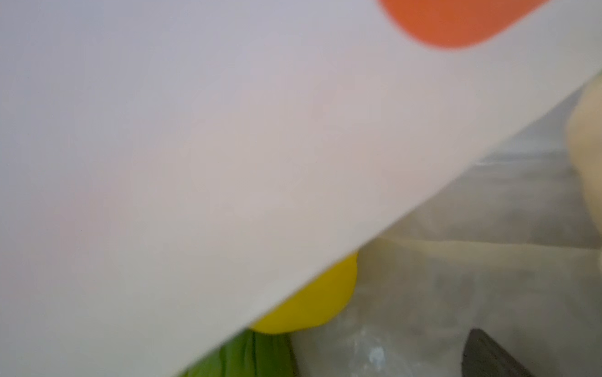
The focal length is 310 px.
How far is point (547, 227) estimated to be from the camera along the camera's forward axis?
9.5 cm

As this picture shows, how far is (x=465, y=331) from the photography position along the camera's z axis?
0.104 metres

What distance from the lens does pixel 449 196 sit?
11.7cm

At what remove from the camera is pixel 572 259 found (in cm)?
8.9

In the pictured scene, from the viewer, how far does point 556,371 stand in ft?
0.287

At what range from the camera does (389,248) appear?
12.7cm

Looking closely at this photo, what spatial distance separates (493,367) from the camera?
7.8 cm

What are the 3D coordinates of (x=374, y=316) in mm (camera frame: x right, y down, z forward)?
(30, 48, 125)

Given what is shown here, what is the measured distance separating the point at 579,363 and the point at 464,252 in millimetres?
40

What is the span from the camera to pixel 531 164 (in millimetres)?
101

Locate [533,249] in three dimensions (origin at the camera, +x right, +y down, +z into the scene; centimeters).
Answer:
(7.5, 1.8, 9.6)

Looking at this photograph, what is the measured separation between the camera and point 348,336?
0.429 feet

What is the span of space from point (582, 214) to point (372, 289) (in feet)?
0.247

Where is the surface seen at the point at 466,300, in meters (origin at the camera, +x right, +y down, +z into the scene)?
(0.058, 0.036, 0.105)
